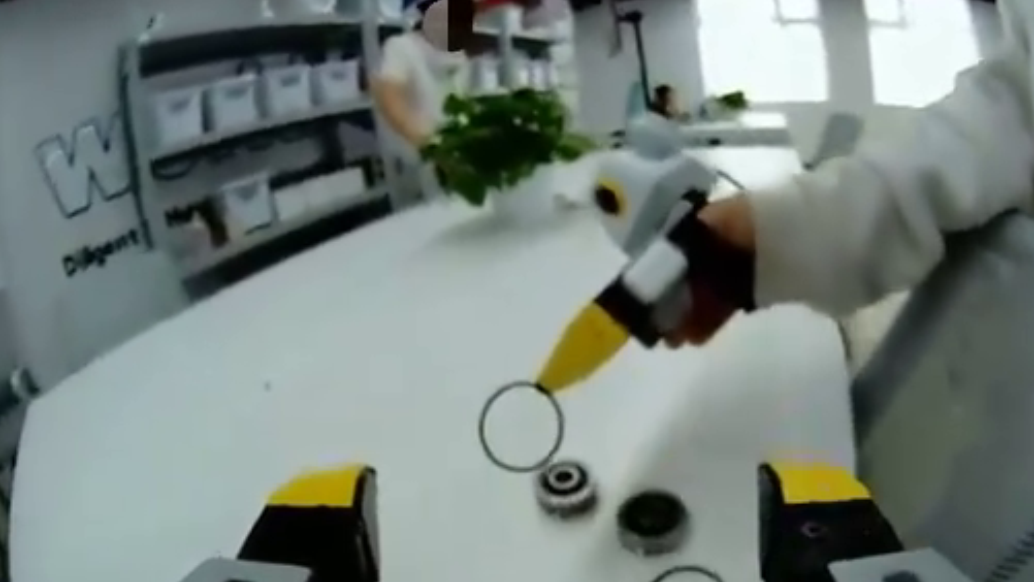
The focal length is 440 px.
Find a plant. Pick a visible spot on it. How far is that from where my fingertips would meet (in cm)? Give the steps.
Where the fingertips would meet: pixel (573, 474), depth ~ 11.6 cm
Plant: pixel (492, 141), depth ~ 83.5 cm
Forward = object depth - fingertip depth = 83.5 - 11.6 = 71.9 cm
Right of the fingertips ~ -13.9 cm
Down from the fingertips ~ -30.9 cm
Distance = sqrt(forward**2 + right**2 + down**2) = sqrt(71.9**2 + (-13.9)**2 + (-30.9)**2) = 79.5 cm
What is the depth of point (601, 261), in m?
0.678
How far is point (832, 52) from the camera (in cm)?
391.4
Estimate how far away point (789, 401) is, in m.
0.317
